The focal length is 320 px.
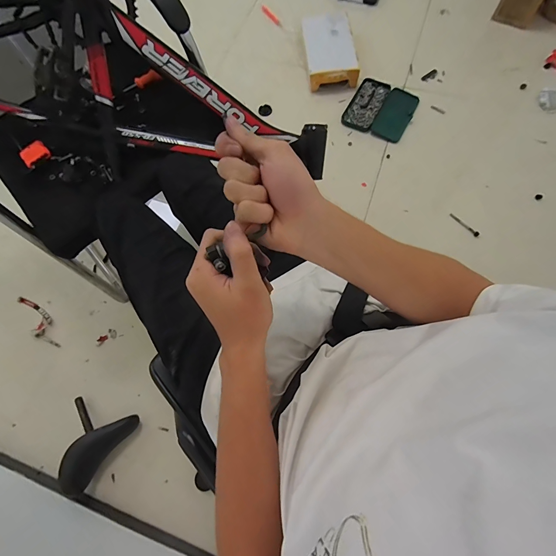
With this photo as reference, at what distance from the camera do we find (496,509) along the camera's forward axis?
6.73 inches

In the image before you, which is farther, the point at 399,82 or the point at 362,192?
the point at 399,82

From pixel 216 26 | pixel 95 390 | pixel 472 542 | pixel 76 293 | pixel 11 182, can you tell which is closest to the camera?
pixel 472 542

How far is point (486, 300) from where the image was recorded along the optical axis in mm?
322

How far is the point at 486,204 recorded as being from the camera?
111.9cm

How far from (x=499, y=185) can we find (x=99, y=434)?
4.920ft

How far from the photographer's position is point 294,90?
1303mm

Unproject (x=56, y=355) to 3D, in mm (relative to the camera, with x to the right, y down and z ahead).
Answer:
(-698, 246, 1018)

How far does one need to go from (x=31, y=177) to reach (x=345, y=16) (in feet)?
4.42

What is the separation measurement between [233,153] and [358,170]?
101.8 centimetres

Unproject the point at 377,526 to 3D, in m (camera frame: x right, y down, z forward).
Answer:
(0.061, 0.153, 0.199)

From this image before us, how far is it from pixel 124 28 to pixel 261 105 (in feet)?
2.59

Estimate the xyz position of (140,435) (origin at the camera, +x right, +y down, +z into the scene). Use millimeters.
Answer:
(-402, 462, 945)

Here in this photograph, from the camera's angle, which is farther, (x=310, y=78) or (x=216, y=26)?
(x=216, y=26)

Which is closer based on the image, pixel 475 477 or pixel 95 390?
pixel 475 477

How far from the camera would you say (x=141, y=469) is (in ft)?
2.98

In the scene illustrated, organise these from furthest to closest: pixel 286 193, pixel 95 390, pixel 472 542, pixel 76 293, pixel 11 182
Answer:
pixel 76 293 > pixel 95 390 > pixel 11 182 > pixel 286 193 > pixel 472 542

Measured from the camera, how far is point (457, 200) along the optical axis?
112.4 centimetres

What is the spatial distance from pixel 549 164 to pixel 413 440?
138.6 cm

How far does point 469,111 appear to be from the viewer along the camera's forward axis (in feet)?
4.08

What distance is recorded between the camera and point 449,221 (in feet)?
3.65

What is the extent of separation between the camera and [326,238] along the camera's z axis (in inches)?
11.45

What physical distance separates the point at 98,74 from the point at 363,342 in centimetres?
69.4
